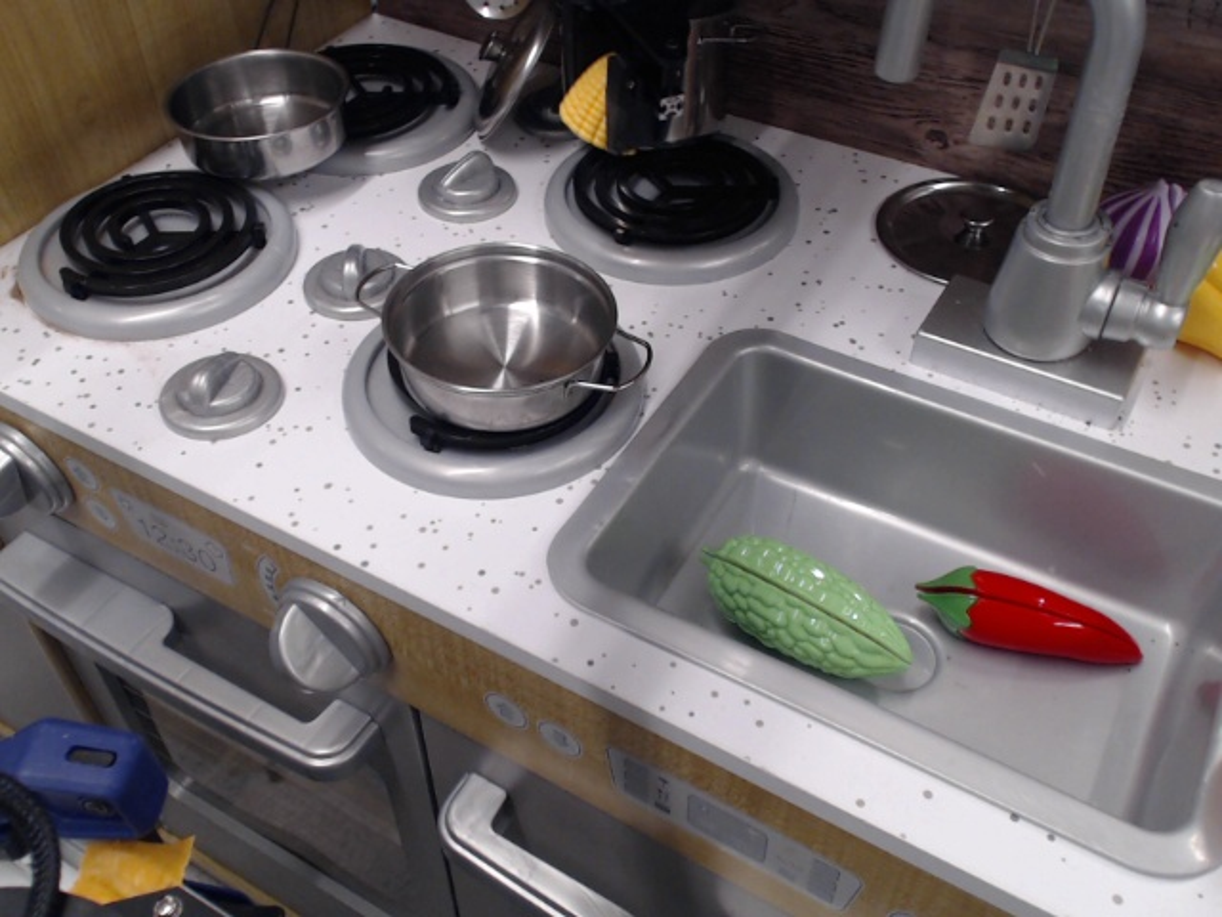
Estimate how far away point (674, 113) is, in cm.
46.5
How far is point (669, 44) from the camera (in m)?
0.449
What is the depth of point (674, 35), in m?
0.452
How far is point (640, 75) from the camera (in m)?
0.463
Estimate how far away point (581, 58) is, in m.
0.515
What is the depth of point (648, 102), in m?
0.470
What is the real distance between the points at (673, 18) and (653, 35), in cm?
1.3
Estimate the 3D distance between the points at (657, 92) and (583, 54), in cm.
7.0
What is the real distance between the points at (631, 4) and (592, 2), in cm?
1.7
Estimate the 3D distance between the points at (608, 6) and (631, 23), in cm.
1.3
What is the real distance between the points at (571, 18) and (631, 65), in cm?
5.1
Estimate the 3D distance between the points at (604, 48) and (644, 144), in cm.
4.9
